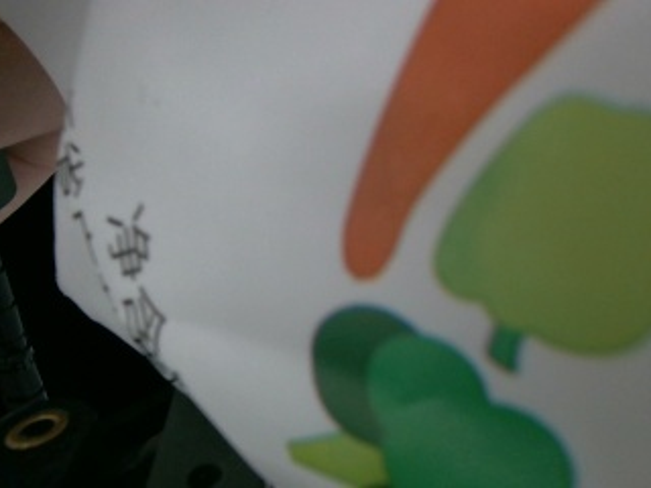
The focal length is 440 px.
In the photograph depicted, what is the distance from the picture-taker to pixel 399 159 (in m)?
0.05

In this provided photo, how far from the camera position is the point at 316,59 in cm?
5.0

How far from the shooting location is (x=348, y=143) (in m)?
0.05

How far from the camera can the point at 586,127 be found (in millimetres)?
38

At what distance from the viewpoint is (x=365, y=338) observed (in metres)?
0.05

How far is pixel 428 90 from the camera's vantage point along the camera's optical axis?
0.04m

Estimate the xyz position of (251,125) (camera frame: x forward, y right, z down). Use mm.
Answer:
(55, -9, -15)

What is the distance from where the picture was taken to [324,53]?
0.05 metres

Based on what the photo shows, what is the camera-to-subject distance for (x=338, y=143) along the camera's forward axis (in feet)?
0.16

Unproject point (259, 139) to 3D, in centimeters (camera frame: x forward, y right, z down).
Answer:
(5.5, -0.8, -1.3)

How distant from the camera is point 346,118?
0.05 meters
